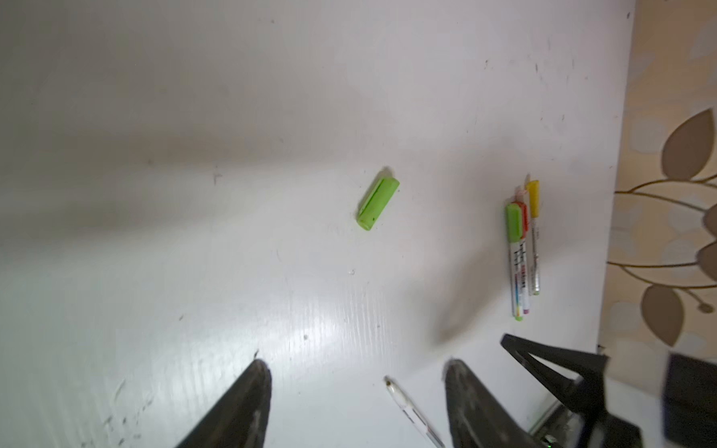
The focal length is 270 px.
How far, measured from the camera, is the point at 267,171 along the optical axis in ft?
0.511

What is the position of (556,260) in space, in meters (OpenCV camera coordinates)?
(0.285, 0.049, 0.386)

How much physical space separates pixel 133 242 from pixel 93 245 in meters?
0.014

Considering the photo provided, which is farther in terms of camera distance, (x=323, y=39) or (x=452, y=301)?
(x=452, y=301)

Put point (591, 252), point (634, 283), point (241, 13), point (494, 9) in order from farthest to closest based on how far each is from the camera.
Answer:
1. point (634, 283)
2. point (591, 252)
3. point (494, 9)
4. point (241, 13)

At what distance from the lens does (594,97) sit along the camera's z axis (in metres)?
0.388

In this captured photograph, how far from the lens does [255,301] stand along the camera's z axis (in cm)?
16.1

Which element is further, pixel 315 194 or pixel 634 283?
pixel 634 283

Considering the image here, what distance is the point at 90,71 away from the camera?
0.112 metres

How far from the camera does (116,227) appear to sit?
123mm

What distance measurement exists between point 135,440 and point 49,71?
0.163 m

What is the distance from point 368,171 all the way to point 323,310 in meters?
0.097

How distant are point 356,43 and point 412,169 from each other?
0.303 ft

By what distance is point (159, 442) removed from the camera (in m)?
0.143

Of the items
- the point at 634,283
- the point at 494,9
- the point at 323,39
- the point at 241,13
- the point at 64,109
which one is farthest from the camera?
the point at 634,283

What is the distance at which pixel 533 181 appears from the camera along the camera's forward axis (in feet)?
1.022

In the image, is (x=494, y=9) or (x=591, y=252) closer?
(x=494, y=9)

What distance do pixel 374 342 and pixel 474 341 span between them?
0.143 meters

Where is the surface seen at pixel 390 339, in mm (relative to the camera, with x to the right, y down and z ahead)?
(27, 91, 225)

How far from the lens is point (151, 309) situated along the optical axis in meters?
0.134

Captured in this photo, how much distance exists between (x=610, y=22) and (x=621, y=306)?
19.41 inches

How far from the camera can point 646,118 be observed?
1.592 ft

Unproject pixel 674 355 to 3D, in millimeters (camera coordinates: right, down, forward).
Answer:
(176, 69, 149)
